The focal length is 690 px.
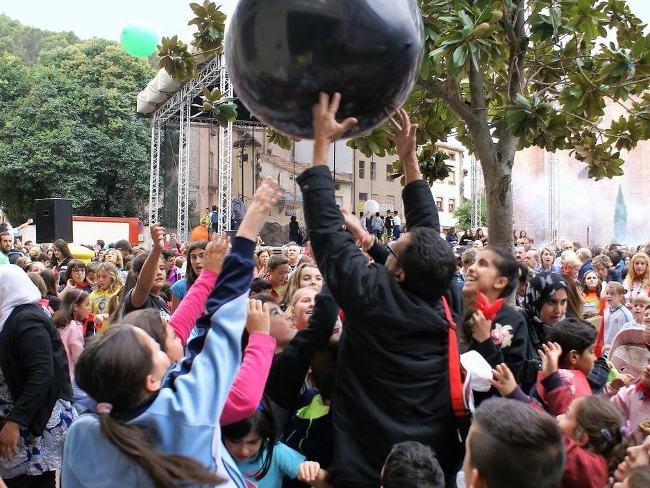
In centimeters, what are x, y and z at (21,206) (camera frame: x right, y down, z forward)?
(-1392, -174, 3112)

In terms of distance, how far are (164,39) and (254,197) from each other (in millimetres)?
3259

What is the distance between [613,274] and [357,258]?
8824mm

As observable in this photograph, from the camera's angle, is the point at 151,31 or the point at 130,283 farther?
the point at 151,31

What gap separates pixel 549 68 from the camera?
17.2 ft

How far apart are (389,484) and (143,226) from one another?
25.9m

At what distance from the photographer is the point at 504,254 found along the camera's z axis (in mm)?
3443

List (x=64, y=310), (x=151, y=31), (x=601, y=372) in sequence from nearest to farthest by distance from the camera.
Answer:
(x=601, y=372)
(x=64, y=310)
(x=151, y=31)

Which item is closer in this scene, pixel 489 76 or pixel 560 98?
pixel 560 98

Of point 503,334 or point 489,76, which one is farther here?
point 489,76

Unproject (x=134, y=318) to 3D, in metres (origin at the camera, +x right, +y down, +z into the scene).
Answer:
(-0.68, 0.27, 2.42)

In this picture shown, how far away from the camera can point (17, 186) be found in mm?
30174

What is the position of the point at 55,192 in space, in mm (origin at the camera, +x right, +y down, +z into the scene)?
(-12006, -2302, 30208)

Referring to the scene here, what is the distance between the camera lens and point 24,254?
10333 mm

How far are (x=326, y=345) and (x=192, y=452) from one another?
111cm

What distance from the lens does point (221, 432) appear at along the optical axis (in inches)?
103

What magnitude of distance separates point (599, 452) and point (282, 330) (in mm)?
1366

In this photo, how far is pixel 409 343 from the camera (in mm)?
2379

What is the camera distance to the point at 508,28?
186 inches

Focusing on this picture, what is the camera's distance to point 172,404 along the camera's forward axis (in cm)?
178

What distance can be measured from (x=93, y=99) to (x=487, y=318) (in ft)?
103

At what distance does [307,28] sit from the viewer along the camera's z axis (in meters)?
2.08

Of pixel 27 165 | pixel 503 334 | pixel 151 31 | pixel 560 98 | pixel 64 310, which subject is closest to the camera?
pixel 503 334
